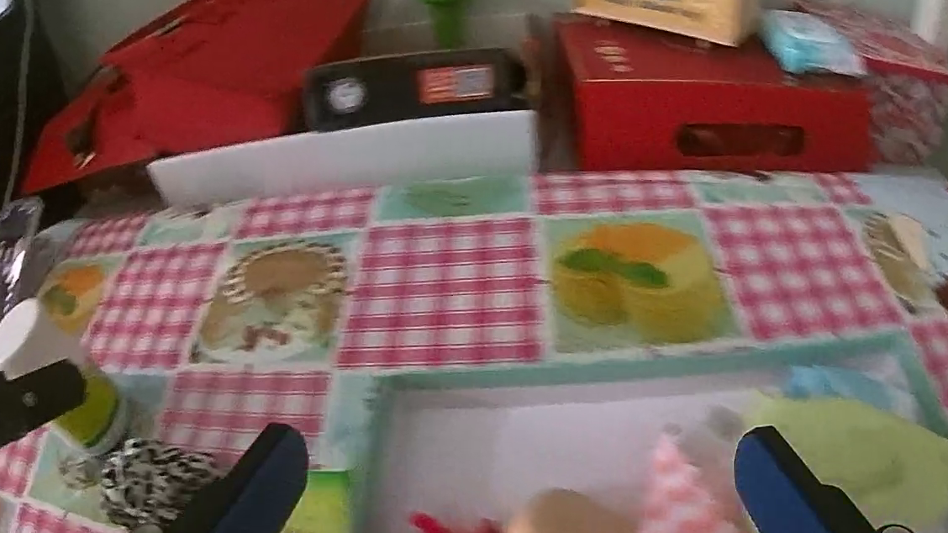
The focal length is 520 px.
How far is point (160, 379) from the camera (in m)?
0.287
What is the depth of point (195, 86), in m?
0.399
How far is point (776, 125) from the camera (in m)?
0.459
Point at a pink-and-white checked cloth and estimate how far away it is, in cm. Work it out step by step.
Pixel: (439, 292)
Edges: (349, 298), (541, 288)
Span in the image = sqrt((541 - 349)^2 + (298 - 288)^2) = 192 px
True span: about 12.5 cm
Depth = focal length * true span / span in the image = 520 * 12.5 / 192 = 33.9 cm
